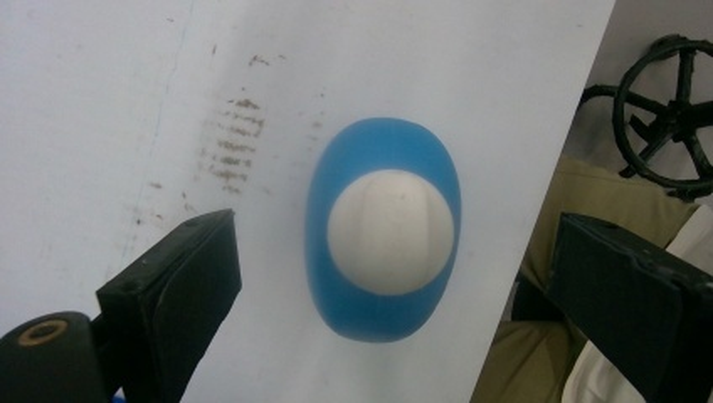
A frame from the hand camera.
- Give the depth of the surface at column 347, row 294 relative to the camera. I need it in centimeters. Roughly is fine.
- 11 cm.
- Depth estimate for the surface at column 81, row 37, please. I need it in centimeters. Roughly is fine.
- 27 cm.
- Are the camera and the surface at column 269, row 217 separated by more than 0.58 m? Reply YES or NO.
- NO.
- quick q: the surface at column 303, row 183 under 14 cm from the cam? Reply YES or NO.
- NO.
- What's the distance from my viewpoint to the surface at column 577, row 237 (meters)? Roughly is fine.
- 0.09 m.
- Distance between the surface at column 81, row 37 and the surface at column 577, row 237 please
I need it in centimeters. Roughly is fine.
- 35 cm.
